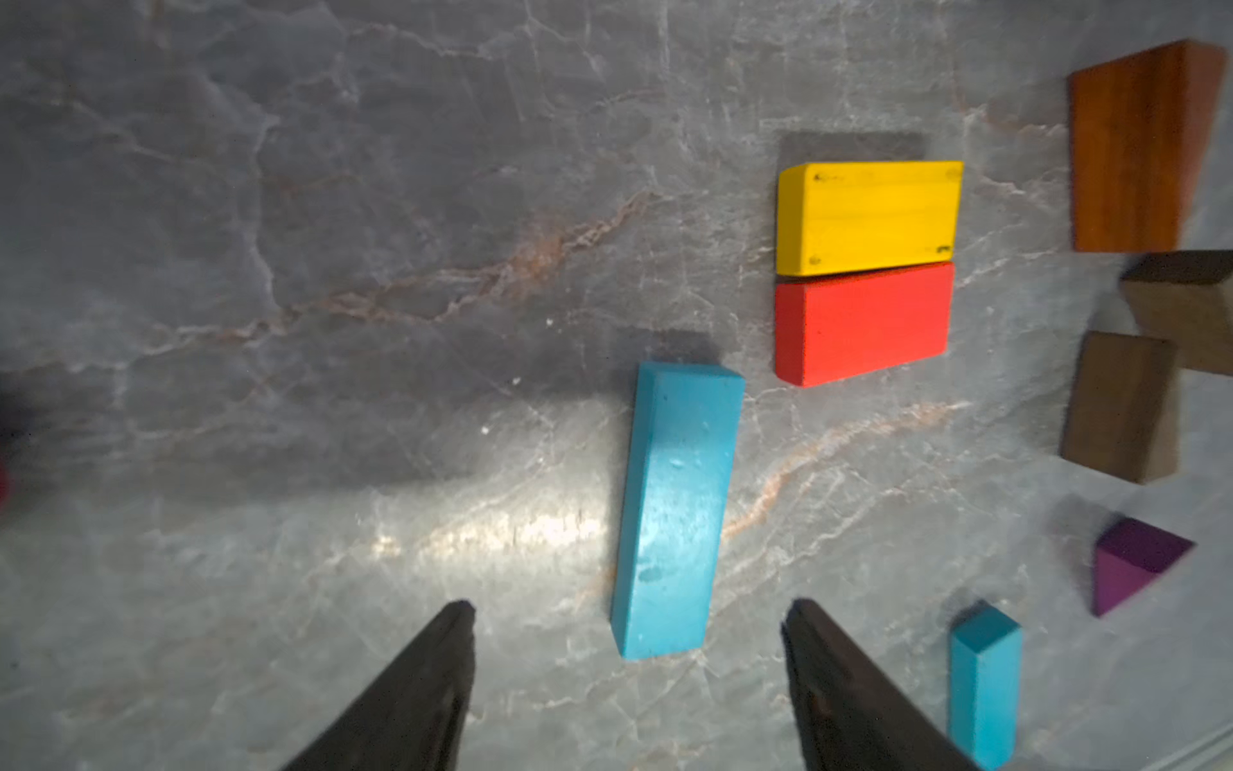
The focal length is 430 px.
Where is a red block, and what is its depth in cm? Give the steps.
Pixel: (854, 325)
Edge pixels: (858, 274), (871, 370)
Size in the image = sqrt((871 - 858)**2 + (370 - 274)**2) = 97 px
Physical size ~ 3.1 cm
Depth = focal length * physical size / size in the image = 430 * 3.1 / 97 = 13.7 cm
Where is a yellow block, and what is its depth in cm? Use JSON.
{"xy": [862, 215], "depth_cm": 12.8}
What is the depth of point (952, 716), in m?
0.23
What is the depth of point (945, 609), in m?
0.21
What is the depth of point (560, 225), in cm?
11.7
